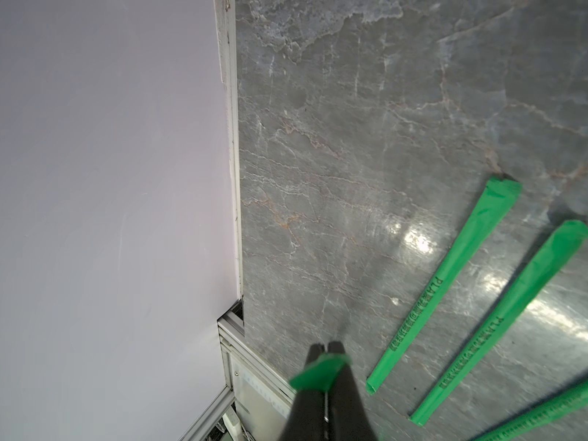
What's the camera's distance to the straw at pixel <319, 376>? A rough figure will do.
The straw at pixel <319, 376> sits about 8 centimetres away.
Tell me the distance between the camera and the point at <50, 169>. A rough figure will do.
19 centimetres from the camera.
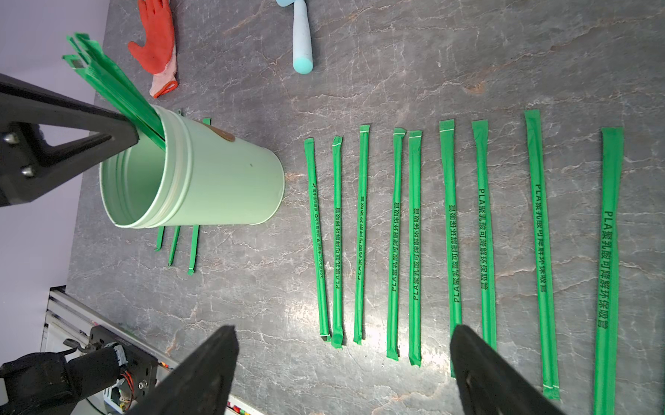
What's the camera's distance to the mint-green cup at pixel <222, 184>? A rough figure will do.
The mint-green cup at pixel <222, 184> sits about 26 centimetres away.
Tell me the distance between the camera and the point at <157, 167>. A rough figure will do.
26 centimetres from the camera.
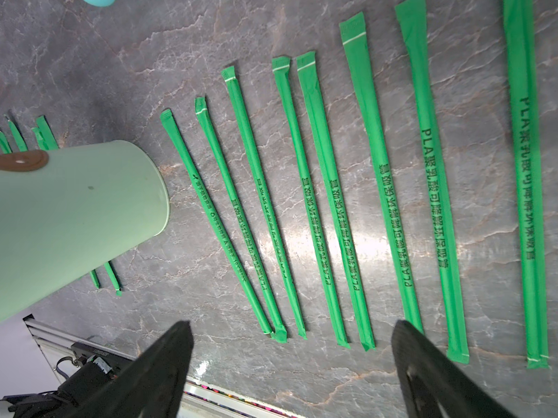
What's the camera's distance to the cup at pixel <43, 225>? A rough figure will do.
The cup at pixel <43, 225> sits about 17 centimetres away.
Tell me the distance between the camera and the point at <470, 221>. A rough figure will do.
15 centimetres from the camera.
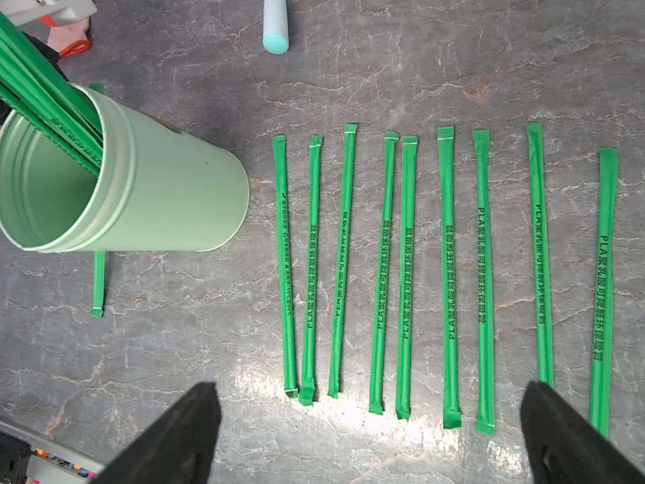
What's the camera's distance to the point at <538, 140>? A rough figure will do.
The point at <538, 140> sits about 27 centimetres away.
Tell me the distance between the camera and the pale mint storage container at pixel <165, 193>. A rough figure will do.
29 centimetres from the camera.
